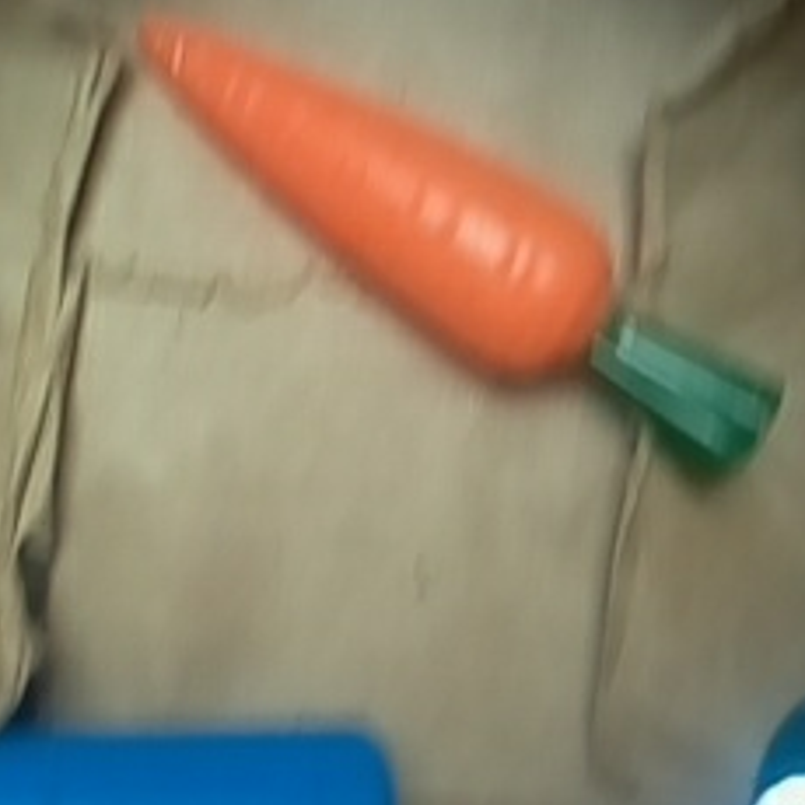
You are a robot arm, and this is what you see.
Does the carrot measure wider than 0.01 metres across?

yep

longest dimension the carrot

0.095 metres

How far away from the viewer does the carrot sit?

0.190 metres

